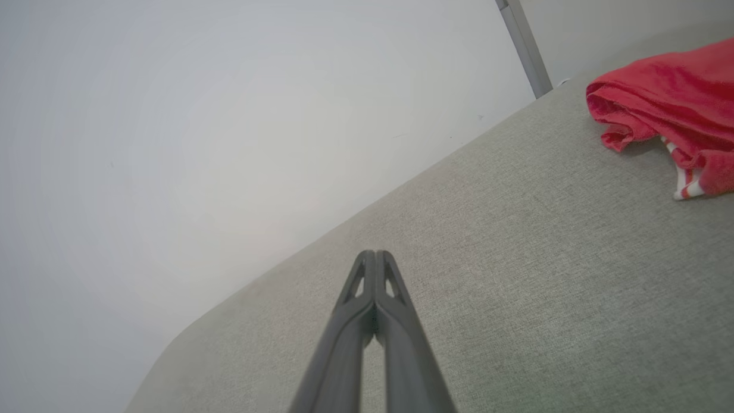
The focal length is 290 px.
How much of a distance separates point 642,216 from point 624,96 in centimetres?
9.3

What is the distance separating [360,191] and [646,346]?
1.712 ft

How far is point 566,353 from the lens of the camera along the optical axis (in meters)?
0.15

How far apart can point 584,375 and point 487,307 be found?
65 mm

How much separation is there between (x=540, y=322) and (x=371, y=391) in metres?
0.12

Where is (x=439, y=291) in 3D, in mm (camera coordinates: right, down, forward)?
(57, 67, 231)

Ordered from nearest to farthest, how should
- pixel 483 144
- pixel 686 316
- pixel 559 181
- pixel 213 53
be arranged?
pixel 686 316
pixel 559 181
pixel 483 144
pixel 213 53

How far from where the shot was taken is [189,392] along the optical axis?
1.246ft

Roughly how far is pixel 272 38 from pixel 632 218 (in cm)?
55.0

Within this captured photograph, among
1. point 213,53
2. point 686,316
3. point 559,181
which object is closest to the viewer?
point 686,316

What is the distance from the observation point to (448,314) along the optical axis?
0.21 metres

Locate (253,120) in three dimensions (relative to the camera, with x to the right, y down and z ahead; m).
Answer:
(-0.216, -0.164, 0.561)

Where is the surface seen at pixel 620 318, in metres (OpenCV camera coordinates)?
(0.132, 0.059, 0.147)

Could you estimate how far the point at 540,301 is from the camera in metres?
0.18

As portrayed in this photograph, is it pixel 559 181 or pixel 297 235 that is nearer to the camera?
pixel 559 181

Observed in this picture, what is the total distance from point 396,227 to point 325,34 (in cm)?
37.4

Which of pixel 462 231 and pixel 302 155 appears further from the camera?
pixel 302 155

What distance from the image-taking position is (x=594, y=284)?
6.50 inches

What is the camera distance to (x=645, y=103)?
0.19 metres

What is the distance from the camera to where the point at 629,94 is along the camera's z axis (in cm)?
20.2

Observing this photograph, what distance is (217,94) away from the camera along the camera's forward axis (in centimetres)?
53.9

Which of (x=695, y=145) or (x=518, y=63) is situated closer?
(x=695, y=145)

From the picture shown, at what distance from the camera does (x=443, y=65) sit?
531 millimetres
